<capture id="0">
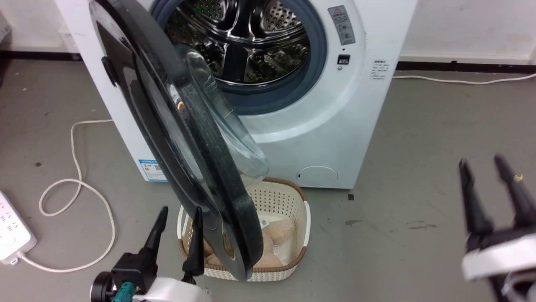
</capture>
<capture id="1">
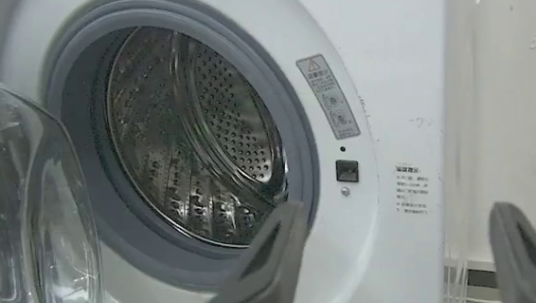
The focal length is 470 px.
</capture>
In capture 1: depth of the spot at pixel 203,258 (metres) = 0.62
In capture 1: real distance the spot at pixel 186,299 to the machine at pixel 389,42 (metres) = 0.41
